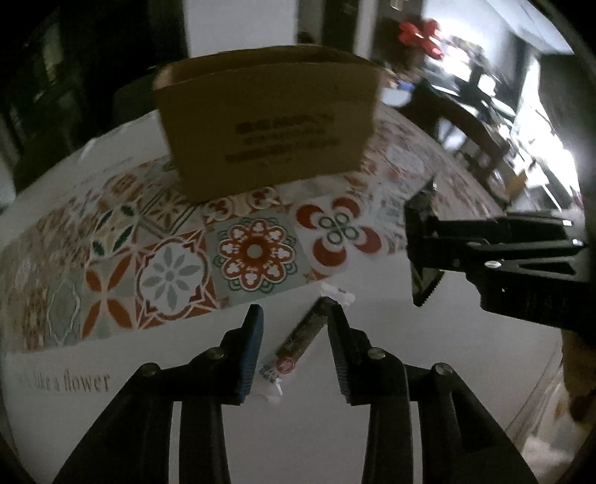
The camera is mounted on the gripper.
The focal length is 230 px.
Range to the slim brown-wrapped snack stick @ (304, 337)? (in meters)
0.169
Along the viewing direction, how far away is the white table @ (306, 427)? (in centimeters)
13.6
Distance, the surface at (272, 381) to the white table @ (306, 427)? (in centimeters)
4.7
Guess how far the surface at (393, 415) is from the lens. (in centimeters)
4.9
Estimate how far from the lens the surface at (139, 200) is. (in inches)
10.2
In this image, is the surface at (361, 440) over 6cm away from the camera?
Yes.
